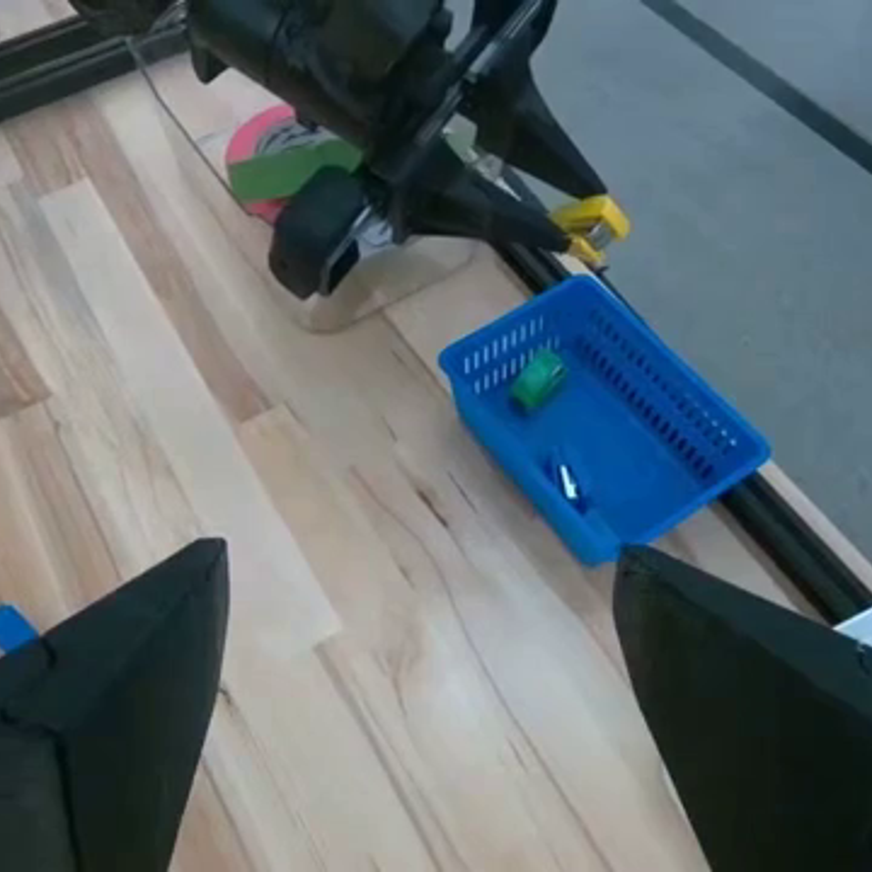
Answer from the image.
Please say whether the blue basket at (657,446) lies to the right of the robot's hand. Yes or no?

Yes.

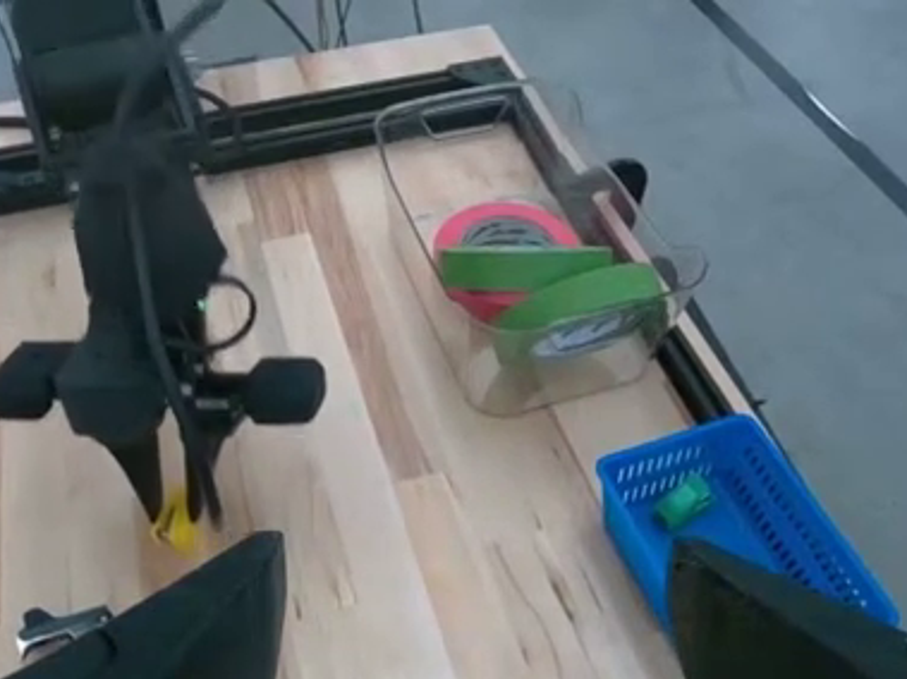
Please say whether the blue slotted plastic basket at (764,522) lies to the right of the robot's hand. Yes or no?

Yes.

